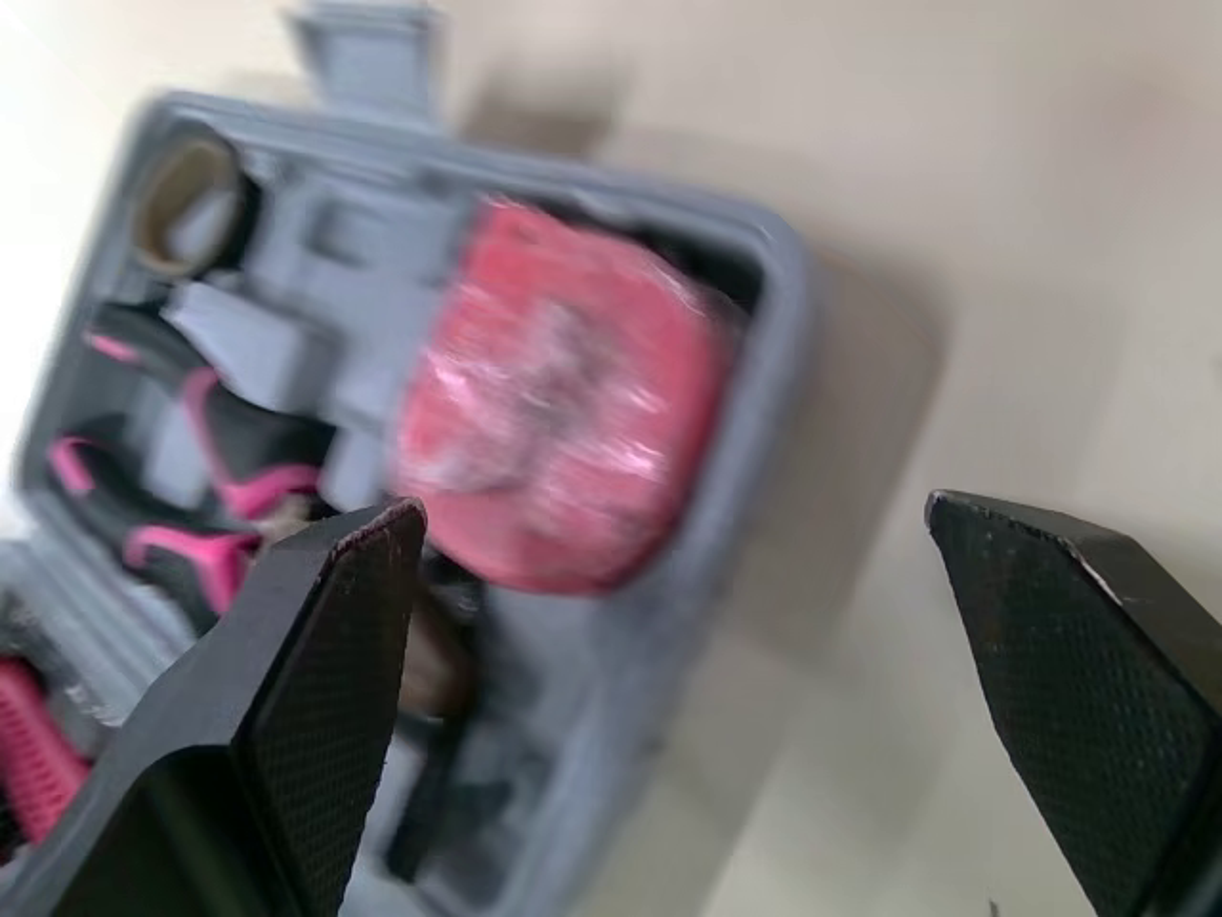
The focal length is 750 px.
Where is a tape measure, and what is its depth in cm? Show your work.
Location: (554, 392)
Opposite edges: (490, 582), (630, 241)
Apparent span = sqrt((630 - 490)^2 + (582 - 241)^2) = 369 px
Real span ≈ 5.7 cm
Distance = focal length * real span / apparent span = 750 * 5.7 / 369 = 11.6 cm
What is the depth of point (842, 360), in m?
0.106
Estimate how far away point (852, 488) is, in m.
0.104
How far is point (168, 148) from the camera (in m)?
0.198
